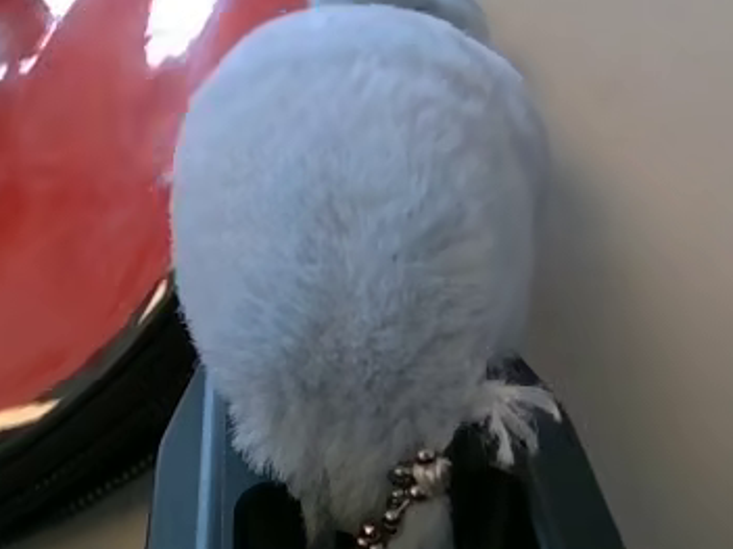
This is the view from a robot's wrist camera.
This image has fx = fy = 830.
**How far are the surface at (86,387) and the surface at (9,124) from each other?**
About 0.07 m.

**How far are the surface at (120,504) and the surface at (36,547) from each other?**
About 0.02 m.

**How far are the surface at (21,314) and the surface at (548,328) from each other?**
About 0.11 m.

**Depth estimate for the surface at (21,314), please.**
About 0.18 m.

**Range to the surface at (19,270)?**
About 0.18 m.

**ok so the surface at (86,387) and the surface at (9,124), which one is further away from the camera in this shot**
The surface at (9,124).

**Say the depth of the surface at (36,547).**
About 0.17 m.

